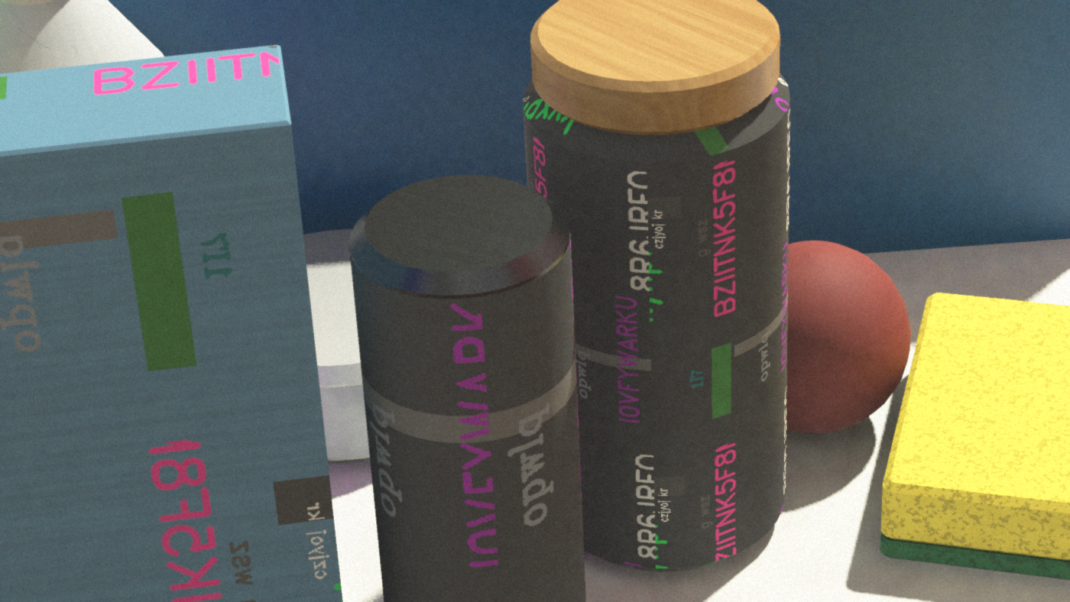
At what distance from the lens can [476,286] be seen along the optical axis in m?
0.586

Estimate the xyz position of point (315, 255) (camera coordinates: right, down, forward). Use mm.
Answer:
(-68, -14, 786)

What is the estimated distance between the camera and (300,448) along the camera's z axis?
0.606 m

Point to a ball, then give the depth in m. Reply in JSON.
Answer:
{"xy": [841, 337], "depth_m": 0.719}

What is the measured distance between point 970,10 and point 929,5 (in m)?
0.013

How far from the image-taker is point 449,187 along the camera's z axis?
62.0cm

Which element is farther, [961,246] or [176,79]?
[961,246]

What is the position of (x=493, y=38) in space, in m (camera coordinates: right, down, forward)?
(-0.013, -0.082, 0.788)

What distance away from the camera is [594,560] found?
0.709m

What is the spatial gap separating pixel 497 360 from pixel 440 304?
0.021 meters

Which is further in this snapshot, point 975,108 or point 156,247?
point 975,108

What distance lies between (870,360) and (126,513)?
0.227 m

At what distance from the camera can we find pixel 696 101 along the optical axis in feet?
2.039

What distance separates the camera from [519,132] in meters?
0.806

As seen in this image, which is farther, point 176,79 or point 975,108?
point 975,108

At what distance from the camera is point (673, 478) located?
67.8 centimetres

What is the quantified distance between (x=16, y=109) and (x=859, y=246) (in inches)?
13.77

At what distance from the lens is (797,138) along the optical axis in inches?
32.05
